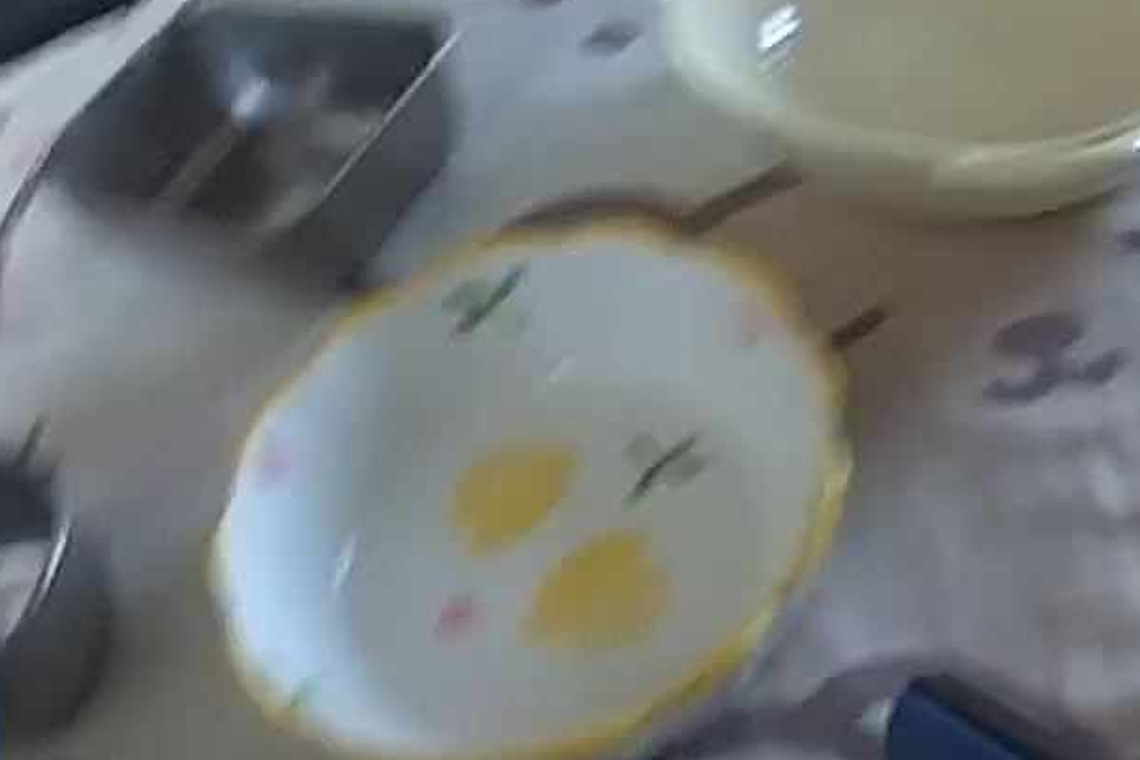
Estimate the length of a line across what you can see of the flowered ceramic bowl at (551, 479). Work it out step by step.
True size ≈ 15.4 cm
Edge pixels: (235, 657), (830, 353)
Size in pixels = √((830 - 235)² + (657 - 353)²) = 668 px
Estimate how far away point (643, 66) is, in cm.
47.6
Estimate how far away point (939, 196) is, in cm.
34.5
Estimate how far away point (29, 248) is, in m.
0.540
